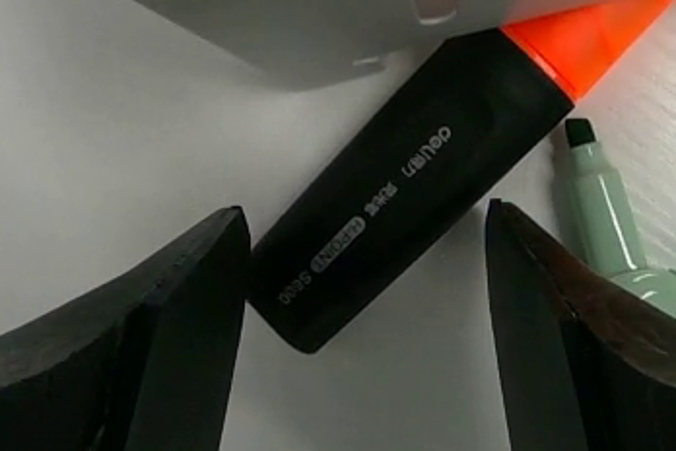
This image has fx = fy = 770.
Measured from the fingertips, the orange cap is 5 centimeters away.
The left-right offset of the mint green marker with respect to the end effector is 5 centimeters to the right.
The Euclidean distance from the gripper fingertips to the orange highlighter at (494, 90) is 4 centimeters.
